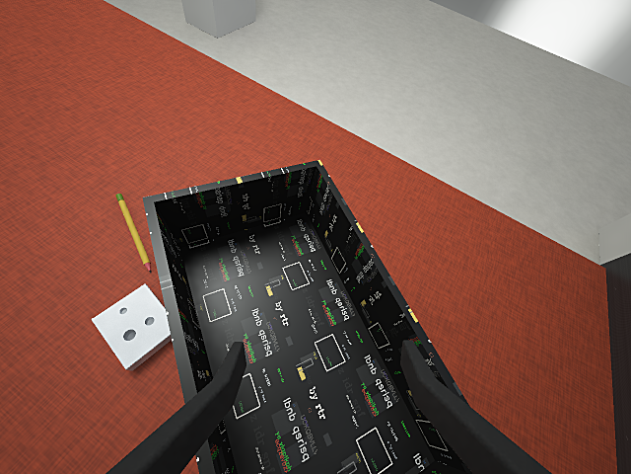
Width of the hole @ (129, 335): 0.4 inches
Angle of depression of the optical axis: 58°
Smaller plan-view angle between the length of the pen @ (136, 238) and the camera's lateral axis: 56°
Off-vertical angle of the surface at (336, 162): 90°
